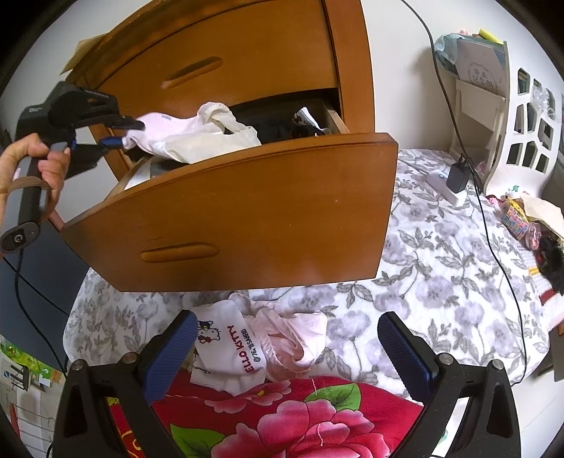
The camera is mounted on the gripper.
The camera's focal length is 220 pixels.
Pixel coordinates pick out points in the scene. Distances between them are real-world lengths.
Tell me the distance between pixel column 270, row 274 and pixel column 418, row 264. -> They're about 0.279 m apart.
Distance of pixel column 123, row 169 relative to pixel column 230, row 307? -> About 0.327 m apart.
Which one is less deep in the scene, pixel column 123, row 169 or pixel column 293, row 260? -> Pixel column 293, row 260 is closest.
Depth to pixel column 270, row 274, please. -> Close to 0.210 m.
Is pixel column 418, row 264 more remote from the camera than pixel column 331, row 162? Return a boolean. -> True
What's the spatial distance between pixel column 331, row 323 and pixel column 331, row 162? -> Roughly 0.253 m.
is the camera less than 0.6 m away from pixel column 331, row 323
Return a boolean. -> True
